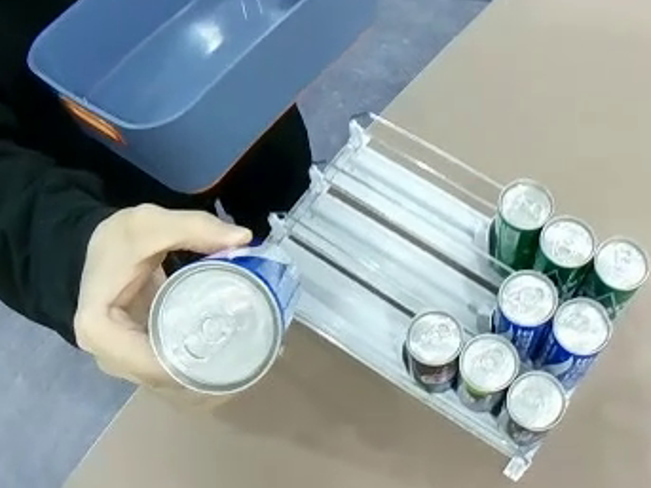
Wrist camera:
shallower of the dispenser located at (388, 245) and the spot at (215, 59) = The spot at (215, 59)
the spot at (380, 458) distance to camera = 67 centimetres
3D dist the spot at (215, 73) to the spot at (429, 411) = 40 centimetres
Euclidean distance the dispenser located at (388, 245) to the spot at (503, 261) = 14 centimetres
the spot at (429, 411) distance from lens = 68 centimetres
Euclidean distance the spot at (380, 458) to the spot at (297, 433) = 9 centimetres
